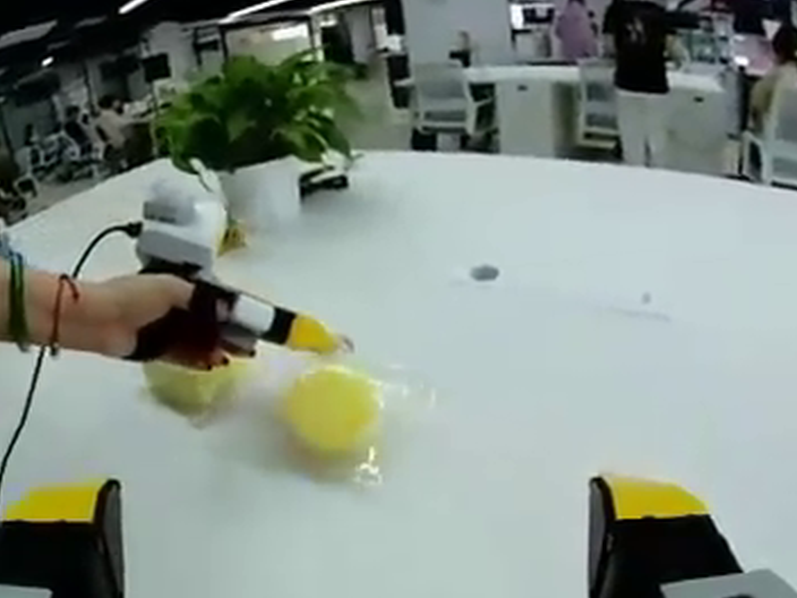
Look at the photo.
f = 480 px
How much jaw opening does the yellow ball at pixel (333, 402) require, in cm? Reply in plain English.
The width of the yellow ball at pixel (333, 402) is 7.9 centimetres.
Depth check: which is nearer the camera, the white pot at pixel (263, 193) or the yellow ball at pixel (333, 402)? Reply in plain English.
Of the yellow ball at pixel (333, 402) and the white pot at pixel (263, 193), the one nearer the lens is the yellow ball.
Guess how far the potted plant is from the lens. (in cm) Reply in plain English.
Seen from the camera, the potted plant lies at a depth of 76.2 centimetres.
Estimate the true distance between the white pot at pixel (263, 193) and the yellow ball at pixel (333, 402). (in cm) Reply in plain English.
The actual distance between the white pot at pixel (263, 193) and the yellow ball at pixel (333, 402) is close to 54.4 centimetres.
